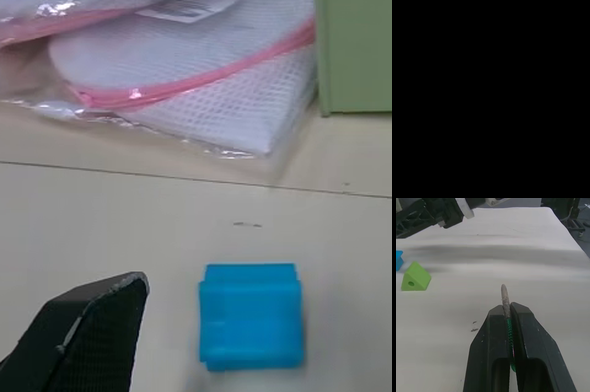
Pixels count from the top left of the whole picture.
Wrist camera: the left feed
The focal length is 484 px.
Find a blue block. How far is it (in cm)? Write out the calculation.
Pixel: (251, 316)
Edge pixels: (199, 318), (303, 315)
Size in pixels = √((303 − 199)² + (318 − 315)²) = 104 px
Actual size ≈ 3.2 cm
Distance from the camera = focal length × actual size ÷ size in pixels = 484 × 3.2 ÷ 104 = 14.9 cm
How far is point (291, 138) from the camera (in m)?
0.227
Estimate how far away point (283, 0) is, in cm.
25.6
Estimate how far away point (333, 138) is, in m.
0.227
